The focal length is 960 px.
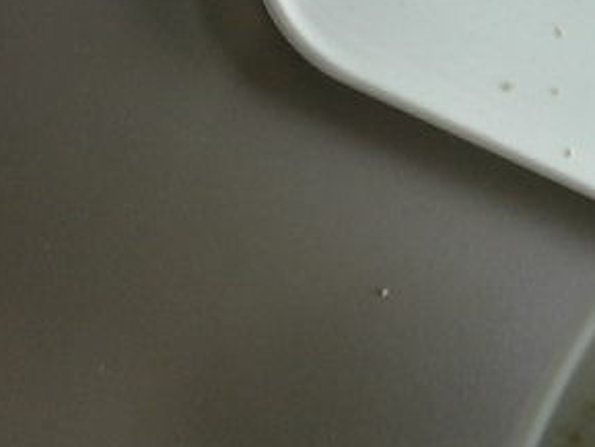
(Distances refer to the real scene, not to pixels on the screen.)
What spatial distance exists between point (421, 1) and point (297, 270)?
0.239ft

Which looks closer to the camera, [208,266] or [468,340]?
[208,266]

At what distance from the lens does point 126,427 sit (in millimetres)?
212

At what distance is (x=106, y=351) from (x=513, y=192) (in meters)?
0.108

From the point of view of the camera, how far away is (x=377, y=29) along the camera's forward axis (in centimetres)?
22.8

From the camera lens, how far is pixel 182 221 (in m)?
0.216

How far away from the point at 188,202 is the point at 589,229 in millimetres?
109

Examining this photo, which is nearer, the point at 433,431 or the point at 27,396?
the point at 27,396

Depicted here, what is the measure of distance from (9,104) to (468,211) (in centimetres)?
11.1

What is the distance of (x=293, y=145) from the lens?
0.225 metres

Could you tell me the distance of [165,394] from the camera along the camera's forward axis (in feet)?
0.703

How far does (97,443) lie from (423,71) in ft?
0.371

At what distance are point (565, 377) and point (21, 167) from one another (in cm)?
11.9

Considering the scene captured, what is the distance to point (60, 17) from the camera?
0.209 metres

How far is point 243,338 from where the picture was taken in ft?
0.724

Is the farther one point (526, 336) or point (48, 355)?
point (526, 336)

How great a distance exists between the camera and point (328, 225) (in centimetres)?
22.8

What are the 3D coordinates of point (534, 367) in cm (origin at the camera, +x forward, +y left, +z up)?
(24.5, -6.1, -3.7)

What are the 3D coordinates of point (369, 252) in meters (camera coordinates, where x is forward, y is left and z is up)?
(0.231, -0.017, -0.007)

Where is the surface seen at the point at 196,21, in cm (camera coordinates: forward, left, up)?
(21.8, 2.3, 4.6)

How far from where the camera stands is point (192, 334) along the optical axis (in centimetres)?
21.7
